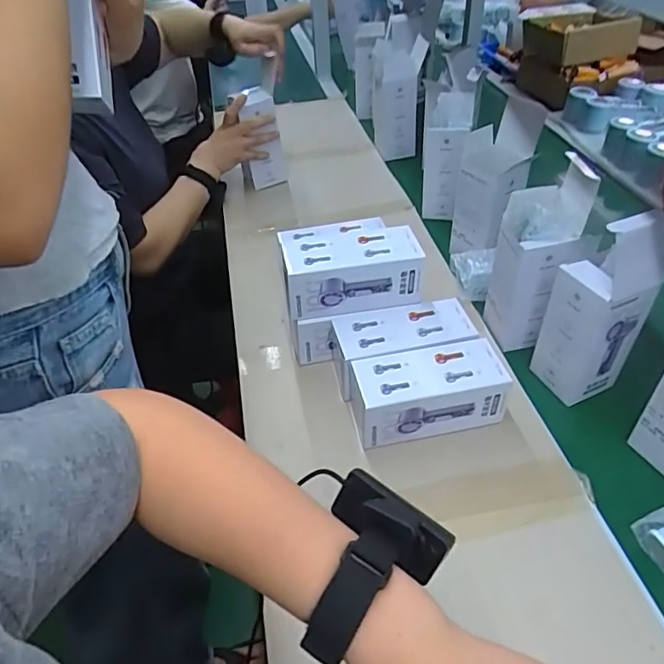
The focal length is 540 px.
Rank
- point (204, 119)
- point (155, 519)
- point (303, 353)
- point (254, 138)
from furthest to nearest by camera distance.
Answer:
point (204, 119) → point (254, 138) → point (303, 353) → point (155, 519)

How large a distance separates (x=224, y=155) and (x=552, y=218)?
2.058 ft

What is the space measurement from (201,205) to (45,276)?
641mm

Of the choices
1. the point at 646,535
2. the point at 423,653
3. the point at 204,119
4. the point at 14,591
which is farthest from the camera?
the point at 204,119

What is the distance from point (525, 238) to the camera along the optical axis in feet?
2.13

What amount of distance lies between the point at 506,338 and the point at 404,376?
22.7 centimetres

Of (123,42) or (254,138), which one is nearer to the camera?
(123,42)

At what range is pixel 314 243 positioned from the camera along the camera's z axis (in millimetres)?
650

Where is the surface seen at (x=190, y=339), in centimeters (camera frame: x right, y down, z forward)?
(-27.6, 1.4, 105.3)

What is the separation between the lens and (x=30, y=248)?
1.000 feet

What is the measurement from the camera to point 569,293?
592mm

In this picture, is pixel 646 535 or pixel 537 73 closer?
pixel 646 535

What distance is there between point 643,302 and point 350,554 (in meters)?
0.46

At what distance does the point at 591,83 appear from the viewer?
126.8 centimetres

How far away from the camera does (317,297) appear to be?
0.64 m

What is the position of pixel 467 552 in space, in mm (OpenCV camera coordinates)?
(133, 216, 530)

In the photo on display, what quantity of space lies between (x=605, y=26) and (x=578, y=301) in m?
1.06

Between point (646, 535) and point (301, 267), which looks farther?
point (301, 267)

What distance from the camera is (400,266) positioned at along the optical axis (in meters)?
0.63

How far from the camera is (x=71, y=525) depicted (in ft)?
0.74

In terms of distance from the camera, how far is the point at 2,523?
0.20m

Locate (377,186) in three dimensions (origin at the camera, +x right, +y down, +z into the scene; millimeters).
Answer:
(92, -292, 1089)

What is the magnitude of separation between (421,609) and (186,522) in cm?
12.4
